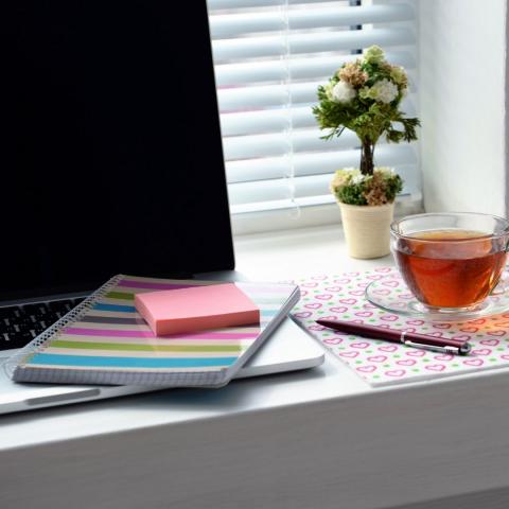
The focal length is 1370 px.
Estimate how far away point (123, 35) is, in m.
1.150
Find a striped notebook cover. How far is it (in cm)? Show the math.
Pixel: (136, 345)
Edge pixels: (6, 364), (297, 300)
Size in the image = √((297 - 6)² + (364 - 300)²) = 298 px
Physical size ≈ 21.1 cm
Depth = focal length × physical size / size in the image = 1370 × 21.1 / 298 = 97.0 cm
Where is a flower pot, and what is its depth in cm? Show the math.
Pixel: (367, 229)
Edge pixels: (363, 205), (372, 257)
Size in the image = √((372 - 363)² + (257 - 205)²) = 53 px
Physical size ≈ 4.9 cm
Depth = focal length × physical size / size in the image = 1370 × 4.9 / 53 = 126.7 cm
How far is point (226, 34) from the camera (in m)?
1.370
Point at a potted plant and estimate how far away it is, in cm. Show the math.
Pixel: (370, 122)
Edge pixels: (366, 50), (368, 256)
Size in the image = √((368 - 366)² + (256 - 50)²) = 206 px
Physical size ≈ 19.1 cm
Depth = focal length × physical size / size in the image = 1370 × 19.1 / 206 = 127.0 cm
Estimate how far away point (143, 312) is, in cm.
103.8
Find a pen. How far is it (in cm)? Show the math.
Pixel: (400, 336)
Edge pixels: (316, 321), (470, 349)
Size in the image = √((470 - 316)² + (349 - 321)²) = 157 px
Physical size ≈ 11.4 cm
Depth = focal length × physical size / size in the image = 1370 × 11.4 / 157 = 99.5 cm
